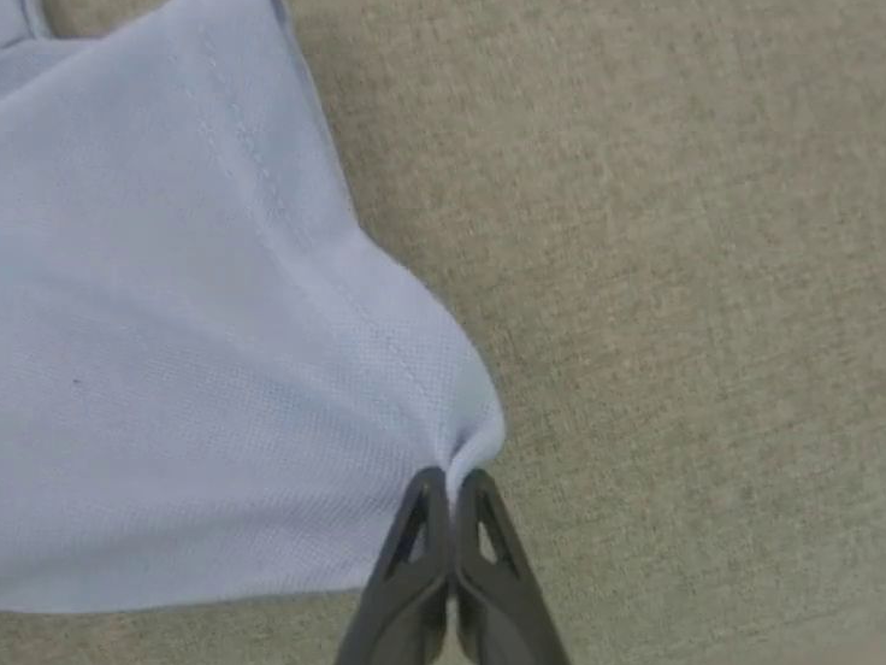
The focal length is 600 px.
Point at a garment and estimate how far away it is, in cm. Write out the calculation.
Position in the image: (48, 398)
Edges: (95, 39), (95, 612)
Span in pixels = 612 − 39 = 573 px
Real span ≈ 13.0 cm
Distance from the camera = focal length × real span ÷ span in pixels = 600 × 13.0 ÷ 573 = 13.6 cm
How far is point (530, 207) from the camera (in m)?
0.143
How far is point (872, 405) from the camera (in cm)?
14.1
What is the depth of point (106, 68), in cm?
12.5
